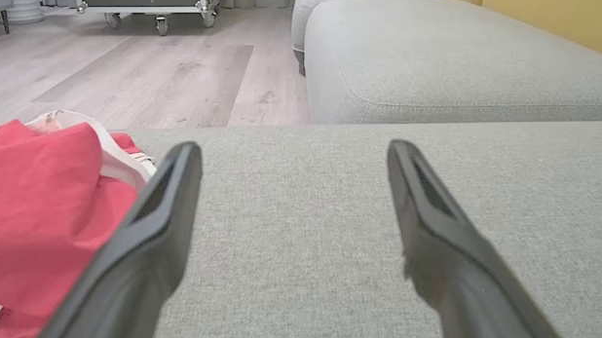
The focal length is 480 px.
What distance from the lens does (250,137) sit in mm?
476

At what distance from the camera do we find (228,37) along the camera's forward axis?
260.5 cm

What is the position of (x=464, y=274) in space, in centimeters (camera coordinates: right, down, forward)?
(2.5, 1.6, 7.4)

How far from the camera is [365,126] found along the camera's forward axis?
506mm

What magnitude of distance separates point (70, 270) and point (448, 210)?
21.4 centimetres

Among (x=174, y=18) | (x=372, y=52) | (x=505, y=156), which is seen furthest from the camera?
(x=174, y=18)

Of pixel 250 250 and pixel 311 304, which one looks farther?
pixel 250 250

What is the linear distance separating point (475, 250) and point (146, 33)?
2.87 m

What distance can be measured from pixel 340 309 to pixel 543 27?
4.108 feet

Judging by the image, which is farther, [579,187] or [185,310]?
[579,187]

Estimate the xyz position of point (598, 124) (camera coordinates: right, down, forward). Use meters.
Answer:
(0.320, -0.048, 0.510)

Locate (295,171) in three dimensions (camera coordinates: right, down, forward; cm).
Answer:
(-0.4, 0.2, 39.9)

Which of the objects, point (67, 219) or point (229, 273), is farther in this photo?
point (229, 273)

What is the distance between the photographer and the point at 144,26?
2.82 metres

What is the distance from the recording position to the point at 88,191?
256 millimetres

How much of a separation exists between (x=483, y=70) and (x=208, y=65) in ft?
5.01

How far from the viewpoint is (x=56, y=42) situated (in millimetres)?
2472

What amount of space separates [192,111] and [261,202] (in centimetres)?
128.8

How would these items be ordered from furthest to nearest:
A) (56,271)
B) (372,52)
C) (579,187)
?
(372,52), (579,187), (56,271)

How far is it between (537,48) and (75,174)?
895 mm

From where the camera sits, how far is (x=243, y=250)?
30.5cm

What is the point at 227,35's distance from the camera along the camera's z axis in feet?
8.70

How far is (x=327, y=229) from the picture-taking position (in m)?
0.32
